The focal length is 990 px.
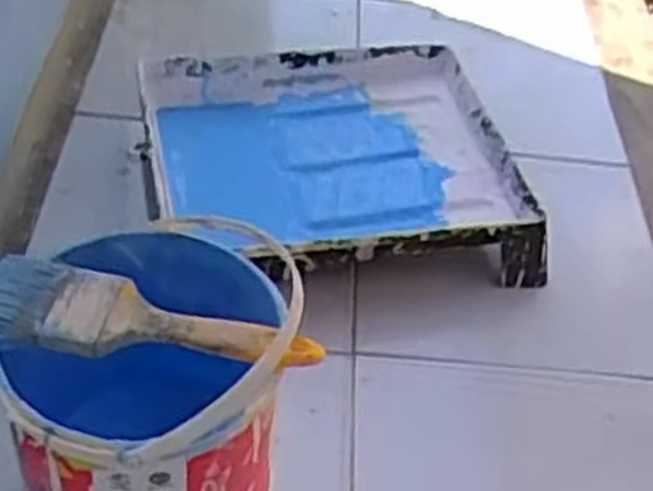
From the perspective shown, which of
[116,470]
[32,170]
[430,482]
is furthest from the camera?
[32,170]

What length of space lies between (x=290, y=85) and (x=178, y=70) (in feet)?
0.399

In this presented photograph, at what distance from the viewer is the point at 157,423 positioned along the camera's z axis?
546mm

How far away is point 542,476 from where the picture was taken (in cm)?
77.4

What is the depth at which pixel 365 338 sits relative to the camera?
3.004ft

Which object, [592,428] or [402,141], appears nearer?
[592,428]

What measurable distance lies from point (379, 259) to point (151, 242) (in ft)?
0.852

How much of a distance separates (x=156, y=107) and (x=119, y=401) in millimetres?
575

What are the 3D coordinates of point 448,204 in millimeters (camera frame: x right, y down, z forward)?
(116, -38, 938)

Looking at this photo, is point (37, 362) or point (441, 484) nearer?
point (37, 362)

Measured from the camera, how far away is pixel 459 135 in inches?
39.13

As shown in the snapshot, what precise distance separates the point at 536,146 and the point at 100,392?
2.103 feet

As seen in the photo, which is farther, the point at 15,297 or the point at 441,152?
the point at 441,152

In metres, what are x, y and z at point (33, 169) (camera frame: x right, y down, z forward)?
(-0.287, -0.074, 0.971)

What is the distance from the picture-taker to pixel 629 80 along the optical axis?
1.204 m

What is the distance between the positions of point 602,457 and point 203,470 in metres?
0.366

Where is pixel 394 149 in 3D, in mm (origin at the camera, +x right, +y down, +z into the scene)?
(70, -98, 1004)

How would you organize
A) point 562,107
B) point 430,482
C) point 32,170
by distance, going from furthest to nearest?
point 562,107 > point 32,170 > point 430,482

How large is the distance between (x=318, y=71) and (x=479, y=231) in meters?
0.302

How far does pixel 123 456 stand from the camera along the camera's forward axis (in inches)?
21.26

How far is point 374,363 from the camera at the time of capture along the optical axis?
818mm

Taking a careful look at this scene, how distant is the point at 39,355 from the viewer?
0.576 m

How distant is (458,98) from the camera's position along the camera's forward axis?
3.441ft
